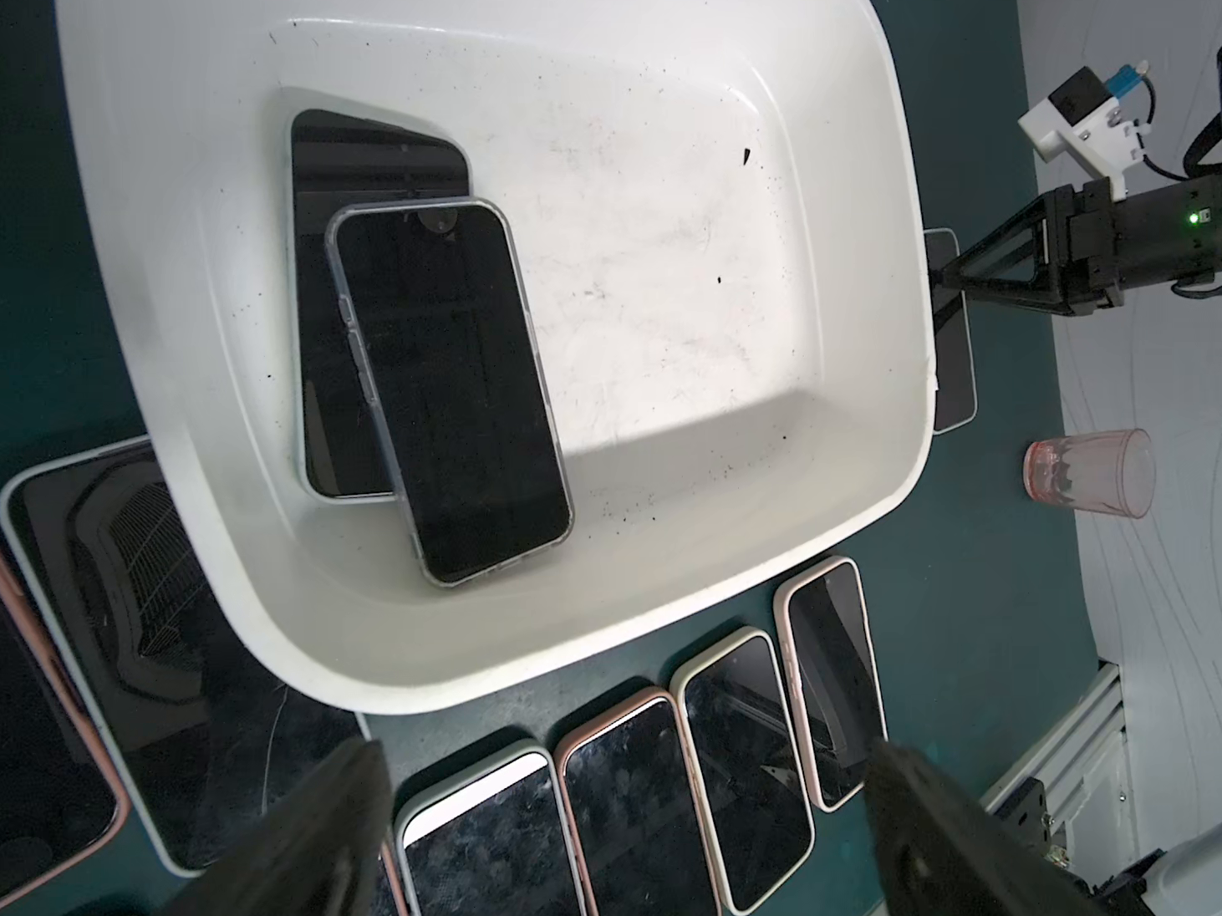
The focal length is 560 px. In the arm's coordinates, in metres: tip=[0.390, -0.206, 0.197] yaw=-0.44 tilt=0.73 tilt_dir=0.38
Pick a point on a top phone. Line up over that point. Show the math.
Top phone: at (818, 606)
Where the gripper would land: (438, 616)
Gap right in the picture ≈ 0.251 m
Gap up in the picture ≈ -0.028 m
Picture right, in the arm's axes = (cos(yaw), sin(yaw)) = (cos(-0.44), sin(-0.44)) = (0.905, -0.426)
Picture up, in the arm's axes = (-sin(yaw), cos(yaw)) = (0.426, 0.905)
Move = gap right × picture right + gap up × picture up = 0.251 × (0.905, -0.426) + (-0.028) × (0.426, 0.905) = (0.215, -0.132) m
Target = tip + move = (0.390, -0.206) + (0.215, -0.132) = (0.605, -0.338) m
Length of the move = √(0.215² + (-0.132)²) = 0.252 m
Lined up before moving (within 0.02 m)? 0.252 ≥ 0.02, so no
